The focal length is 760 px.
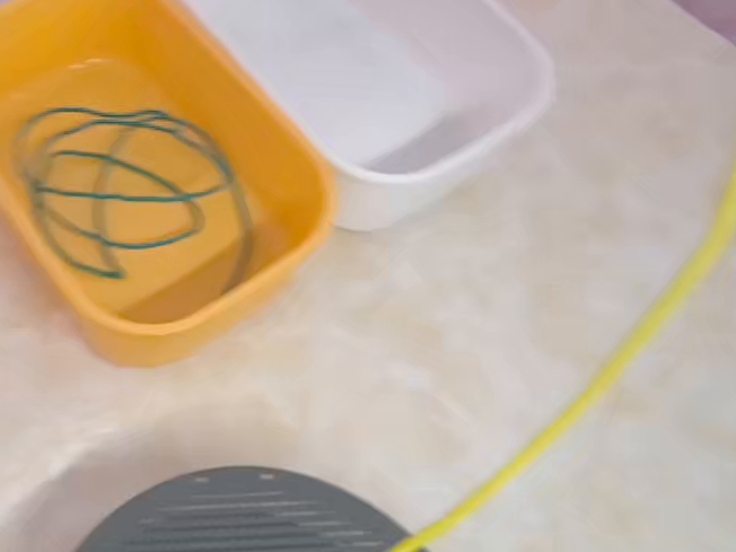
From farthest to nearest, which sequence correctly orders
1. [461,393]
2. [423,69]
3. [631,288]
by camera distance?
[423,69], [631,288], [461,393]

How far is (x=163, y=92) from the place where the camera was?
52.1 cm

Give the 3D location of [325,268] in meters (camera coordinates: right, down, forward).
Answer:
(-0.030, -0.004, 0.495)

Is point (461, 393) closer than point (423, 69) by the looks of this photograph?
Yes

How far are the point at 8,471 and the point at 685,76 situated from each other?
539 mm

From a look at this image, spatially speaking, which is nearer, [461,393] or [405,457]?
[405,457]

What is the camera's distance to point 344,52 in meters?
0.593

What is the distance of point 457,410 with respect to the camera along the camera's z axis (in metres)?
0.470

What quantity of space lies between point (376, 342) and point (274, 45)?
0.755 ft

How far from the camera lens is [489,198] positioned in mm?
558

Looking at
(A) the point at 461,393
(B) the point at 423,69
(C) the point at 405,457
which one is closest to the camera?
(C) the point at 405,457

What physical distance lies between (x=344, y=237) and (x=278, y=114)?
0.091 meters

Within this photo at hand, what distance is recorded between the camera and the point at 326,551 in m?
0.336

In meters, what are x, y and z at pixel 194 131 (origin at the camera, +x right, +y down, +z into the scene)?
(-0.113, -0.090, 0.501)

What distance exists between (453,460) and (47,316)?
0.792ft

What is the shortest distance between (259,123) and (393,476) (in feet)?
0.675

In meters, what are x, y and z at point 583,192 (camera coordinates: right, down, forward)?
(0.126, -0.048, 0.581)

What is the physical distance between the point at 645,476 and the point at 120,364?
0.954 feet

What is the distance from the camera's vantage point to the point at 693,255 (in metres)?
0.575

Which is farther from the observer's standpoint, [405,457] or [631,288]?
[631,288]

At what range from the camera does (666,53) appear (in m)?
0.671

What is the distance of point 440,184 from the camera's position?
0.498 metres

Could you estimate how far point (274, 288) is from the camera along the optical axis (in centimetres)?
44.2
